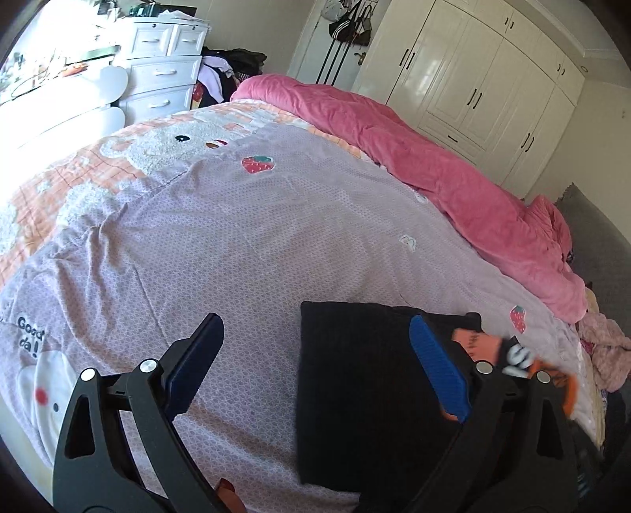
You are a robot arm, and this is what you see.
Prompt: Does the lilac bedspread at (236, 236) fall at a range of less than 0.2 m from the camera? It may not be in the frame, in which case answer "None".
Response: nope

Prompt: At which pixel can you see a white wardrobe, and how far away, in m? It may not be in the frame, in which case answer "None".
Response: (472, 79), 1.595 m

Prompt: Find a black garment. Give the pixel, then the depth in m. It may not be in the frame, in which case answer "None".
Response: (354, 394), 0.166 m

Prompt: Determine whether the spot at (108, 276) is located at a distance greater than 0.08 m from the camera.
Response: yep

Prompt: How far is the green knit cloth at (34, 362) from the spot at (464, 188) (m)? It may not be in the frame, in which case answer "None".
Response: None

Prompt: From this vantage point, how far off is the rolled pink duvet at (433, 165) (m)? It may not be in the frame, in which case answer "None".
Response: 0.554 m

